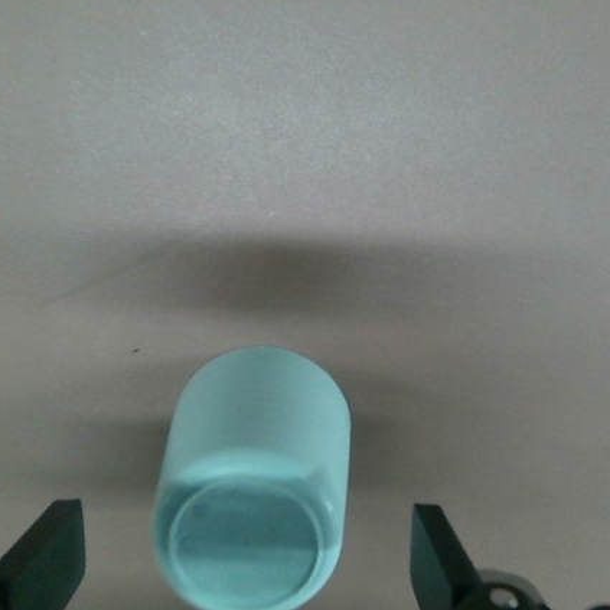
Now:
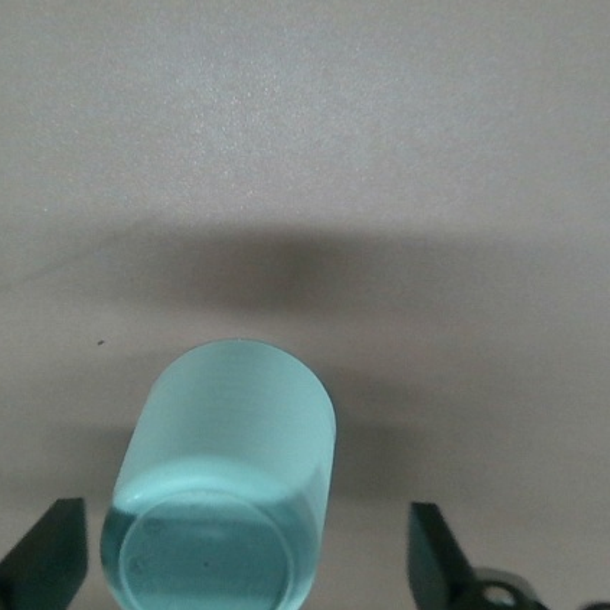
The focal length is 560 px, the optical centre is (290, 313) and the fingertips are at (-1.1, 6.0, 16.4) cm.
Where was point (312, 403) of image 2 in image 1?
[331, 402]
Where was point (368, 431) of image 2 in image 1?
[378, 428]
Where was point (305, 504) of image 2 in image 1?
[330, 489]
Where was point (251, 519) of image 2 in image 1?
[285, 503]
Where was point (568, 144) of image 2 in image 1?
[558, 167]
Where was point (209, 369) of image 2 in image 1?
[240, 373]
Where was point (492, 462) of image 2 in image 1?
[490, 454]
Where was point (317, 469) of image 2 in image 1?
[338, 460]
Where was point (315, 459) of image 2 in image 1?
[336, 451]
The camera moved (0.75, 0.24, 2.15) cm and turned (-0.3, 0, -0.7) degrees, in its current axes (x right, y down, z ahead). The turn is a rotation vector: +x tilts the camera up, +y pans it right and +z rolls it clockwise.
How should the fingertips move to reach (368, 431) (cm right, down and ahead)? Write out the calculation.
Match in image 1: (378, 428)
Lens distortion: small
Corrected for the turn = (378, 428) rotated by (0.3, 0, 0.7) degrees = (377, 426)
Parallax in x = 377 - 368 = 9 px, too small to triangulate
Depth by eye ≈ 21.8 cm
Right of the camera = (x - centre x) · depth / focal length = (368 - 290) · 21.8 / 560 = 3.0 cm
Down from the camera = (y - centre y) · depth / focal length = (431 - 313) · 21.8 / 560 = 4.6 cm
Offset = (right, down, depth) - fingertips = (3.0, 4.6, 21.8) - (-1.1, 6.0, 16.4) = (4.1, -1.4, 5.4) cm
Between the fingers? no
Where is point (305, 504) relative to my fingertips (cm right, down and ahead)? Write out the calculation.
Match in image 1: (330, 489)
Lens distortion: small
Corrected for the turn = (330, 489) rotated by (0.3, 0, 0.7) degrees = (328, 486)
Parallax in x = 328 - 305 = 23 px
Pixels from centre = 328 - 290 = 38 px
Depth = (focal length · move right - pixels from centre · move ahead) / parallax = (560 · 0.75 - 38 · 2.15) / 23 = (420 - 81.7) / 23 = 338.3 / 23 = 14.7 cm
Right of the camera = (x - centre x) · depth / focal length = (305 - 290) · 14.7 / 560 = 0.4 cm
Down from the camera = (y - centre y) · depth / focal length = (504 - 313) · 14.7 / 560 = 5.0 cm
Offset = (right, down, depth) - fingertips = (0.4, 5.0, 14.7) - (-1.1, 6.0, 16.4) = (1.5, -1.0, -1.7) cm
Between the fingers? maybe
